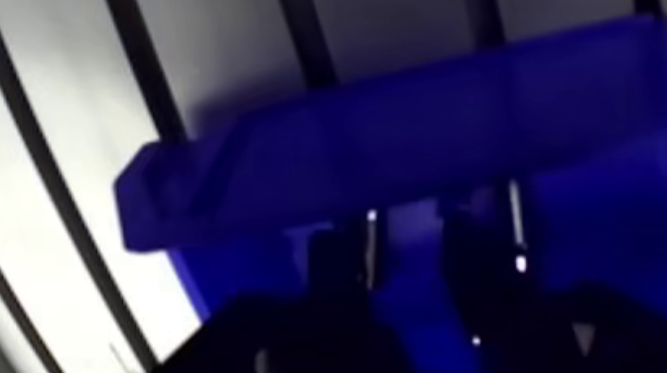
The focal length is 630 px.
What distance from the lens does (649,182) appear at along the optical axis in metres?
0.182

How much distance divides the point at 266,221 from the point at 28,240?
5.49 inches

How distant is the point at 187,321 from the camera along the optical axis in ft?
0.737

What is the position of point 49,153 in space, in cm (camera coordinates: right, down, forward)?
(-9.8, -1.1, 20.0)

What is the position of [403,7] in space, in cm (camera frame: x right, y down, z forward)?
(2.0, -4.9, 16.7)

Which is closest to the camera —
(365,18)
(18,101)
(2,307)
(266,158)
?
(266,158)

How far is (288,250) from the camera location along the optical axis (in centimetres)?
20.1

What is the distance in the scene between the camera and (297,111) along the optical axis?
169 mm

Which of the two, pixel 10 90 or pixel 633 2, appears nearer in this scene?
pixel 633 2

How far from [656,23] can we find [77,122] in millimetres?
181

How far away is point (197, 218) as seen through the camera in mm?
125

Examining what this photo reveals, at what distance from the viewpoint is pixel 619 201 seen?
18.5 centimetres

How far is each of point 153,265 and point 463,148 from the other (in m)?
0.133

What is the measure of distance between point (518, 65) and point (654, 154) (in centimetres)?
6.3

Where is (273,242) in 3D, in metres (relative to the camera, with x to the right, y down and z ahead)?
(-0.019, 0.018, 0.196)

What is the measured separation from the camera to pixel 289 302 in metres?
0.137

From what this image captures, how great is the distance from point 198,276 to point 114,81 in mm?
65

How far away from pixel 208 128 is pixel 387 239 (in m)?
0.066

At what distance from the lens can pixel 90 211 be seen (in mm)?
205

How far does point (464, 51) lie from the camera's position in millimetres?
171

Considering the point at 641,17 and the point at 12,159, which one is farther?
the point at 12,159

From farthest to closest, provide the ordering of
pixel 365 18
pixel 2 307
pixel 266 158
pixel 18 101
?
pixel 2 307
pixel 18 101
pixel 365 18
pixel 266 158
